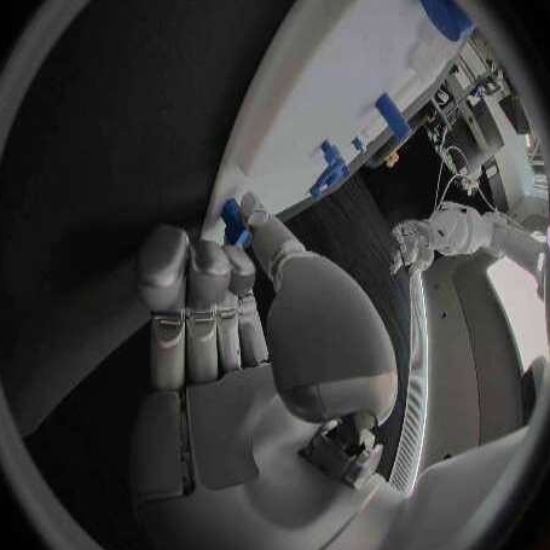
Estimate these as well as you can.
Depth estimate for the spot at [239, 143], please. Use inches. Leave out the unit.
Answer:
2.9
the depth at the spot at [208, 202], in inches? Leave out the unit.
Answer:
4.4
How far off is the spot at [307, 117] from whoever took this picture, in inches? Leave out the unit.
Answer:
2.8
How far from the camera would you say the spot at [301, 106] is, in inches? Leave out the unit.
Answer:
2.4
The spot at [178, 342] closer than the spot at [305, 241]? Reply YES or NO.
Answer:
YES
What's the range from the camera to the spot at [231, 202], in inches? Leave out the unit.
Answer:
4.6
